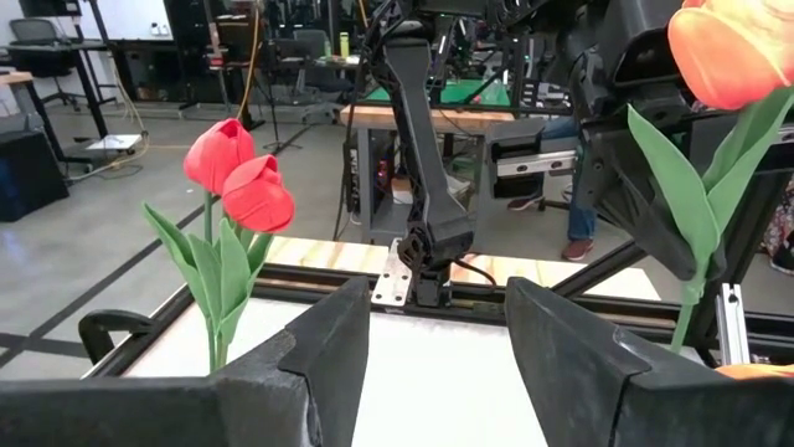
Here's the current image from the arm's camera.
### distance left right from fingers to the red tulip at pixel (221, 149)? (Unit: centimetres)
Close to 11.5 cm left.

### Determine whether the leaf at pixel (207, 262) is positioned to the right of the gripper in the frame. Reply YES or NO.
NO

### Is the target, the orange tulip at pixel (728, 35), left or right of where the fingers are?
Right!

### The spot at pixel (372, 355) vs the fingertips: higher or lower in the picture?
In the picture, the spot at pixel (372, 355) appears lower than the fingertips.

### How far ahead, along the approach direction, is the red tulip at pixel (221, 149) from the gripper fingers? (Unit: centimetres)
Close to 13.7 cm.

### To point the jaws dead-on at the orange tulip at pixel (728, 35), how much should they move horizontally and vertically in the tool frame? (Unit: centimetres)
It's 13.1 cm right and 7.4 cm up in the gripper's frame.

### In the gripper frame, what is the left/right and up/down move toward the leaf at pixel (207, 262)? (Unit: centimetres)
The alignment correction needed for the leaf at pixel (207, 262) in the end effector's frame is 13.6 cm left and 5.5 cm down.

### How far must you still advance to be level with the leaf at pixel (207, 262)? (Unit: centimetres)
Something like 14.0 cm.

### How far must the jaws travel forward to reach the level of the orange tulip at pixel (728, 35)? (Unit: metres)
Still 0.093 m.

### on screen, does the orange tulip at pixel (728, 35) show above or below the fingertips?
The orange tulip at pixel (728, 35) appears above the fingertips in the 2D image.

